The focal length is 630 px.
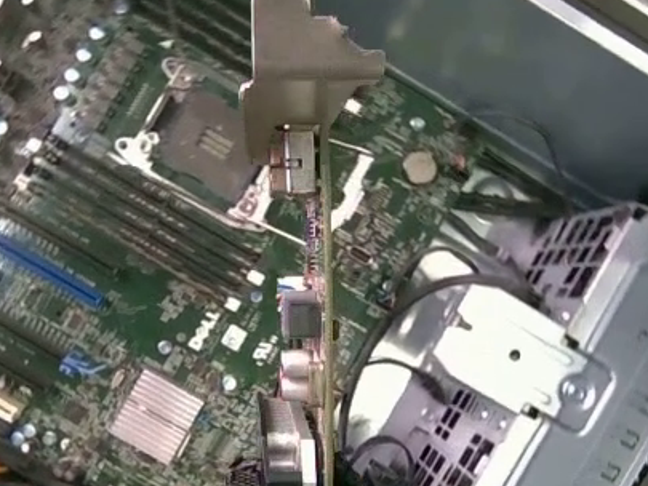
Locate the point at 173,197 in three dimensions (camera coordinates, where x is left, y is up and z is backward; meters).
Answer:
(0.090, 0.027, -0.375)

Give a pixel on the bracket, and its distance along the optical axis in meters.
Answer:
[303, 59], 0.126 meters

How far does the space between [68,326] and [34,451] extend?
0.078m

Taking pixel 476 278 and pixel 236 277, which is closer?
pixel 476 278

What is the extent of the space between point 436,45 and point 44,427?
12.15 inches

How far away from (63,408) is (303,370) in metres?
0.267

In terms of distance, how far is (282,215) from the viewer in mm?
382

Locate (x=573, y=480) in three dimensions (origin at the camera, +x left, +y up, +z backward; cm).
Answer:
(-12.3, -11.8, -31.4)

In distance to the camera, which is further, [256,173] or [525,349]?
[256,173]

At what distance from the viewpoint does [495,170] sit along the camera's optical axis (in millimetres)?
417

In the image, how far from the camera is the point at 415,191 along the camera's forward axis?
397mm

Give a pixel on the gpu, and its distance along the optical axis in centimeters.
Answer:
(296,365), 15.0 centimeters

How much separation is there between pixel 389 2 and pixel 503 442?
22.6cm

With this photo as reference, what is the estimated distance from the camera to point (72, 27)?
1.233 ft

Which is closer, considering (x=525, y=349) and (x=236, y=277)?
(x=525, y=349)

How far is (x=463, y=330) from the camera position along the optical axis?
1.023ft

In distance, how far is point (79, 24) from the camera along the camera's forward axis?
0.376 m

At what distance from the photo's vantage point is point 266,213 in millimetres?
379

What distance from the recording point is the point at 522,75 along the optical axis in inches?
12.64
